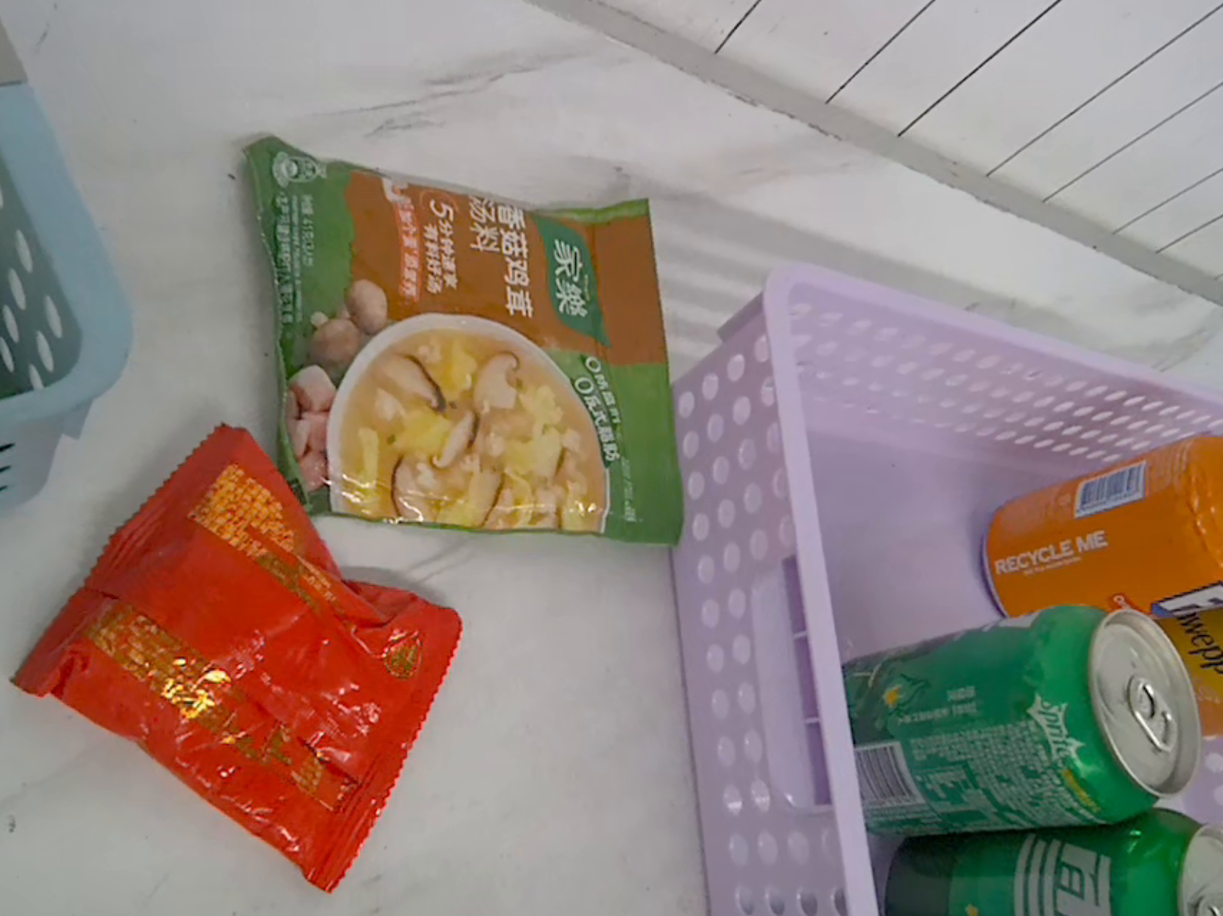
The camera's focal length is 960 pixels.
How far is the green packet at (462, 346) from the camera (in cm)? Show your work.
True size ~ 11.6 cm
Endpoints: (449, 525), (475, 193)
Size in the image = sqrt((475 - 449)**2 + (525 - 193)**2) = 333 px
Depth = focal length * true size / size in the image = 960 * 11.6 / 333 = 33.4 cm
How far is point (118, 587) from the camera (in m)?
0.25
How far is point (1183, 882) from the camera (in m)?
0.28
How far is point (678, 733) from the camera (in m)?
0.35
